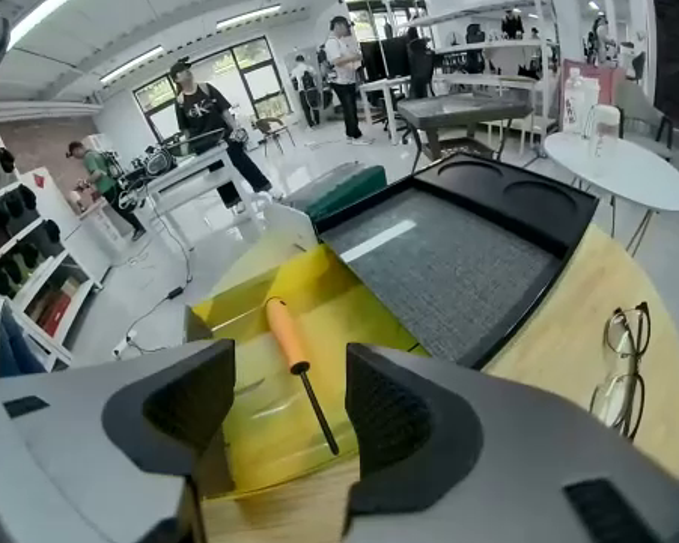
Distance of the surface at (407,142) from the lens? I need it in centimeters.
About 260.8cm.

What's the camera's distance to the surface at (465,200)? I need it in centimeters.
Roughly 23.5cm from the viewpoint.

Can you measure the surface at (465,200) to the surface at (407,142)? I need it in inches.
It comes to 114.8in.

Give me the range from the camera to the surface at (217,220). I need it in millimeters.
It's about 2291mm away.

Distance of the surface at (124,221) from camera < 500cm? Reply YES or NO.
YES

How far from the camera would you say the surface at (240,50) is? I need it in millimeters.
Depth: 3301mm.

